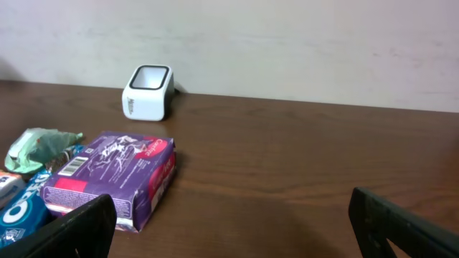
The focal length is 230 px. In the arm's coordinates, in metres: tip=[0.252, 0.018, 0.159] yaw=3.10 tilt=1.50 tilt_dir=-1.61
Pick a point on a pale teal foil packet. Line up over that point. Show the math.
Pale teal foil packet: at (41, 142)
Going straight down, the gripper lands: below the image
Error right in the image ≈ -0.270 m
Error up in the image ≈ 0.217 m
Image right, in the arm's axes = (cos(yaw), sin(yaw)) = (cos(3.10), sin(3.10)) = (-0.999, 0.042)
Image up, in the arm's axes = (-sin(yaw), cos(yaw)) = (-0.042, -0.999)
Move = error right · image right + error up · image up = -0.270 · (-0.999, 0.042) + 0.217 · (-0.042, -0.999) = (0.261, -0.228) m
Target = tip + move = (0.252, 0.018) + (0.261, -0.228) = (0.513, -0.210) m
Length of the move = √(0.261² + (-0.228)²) = 0.347 m
Lined up already (within 0.02 m)? 0.347 ≥ 0.02, so no
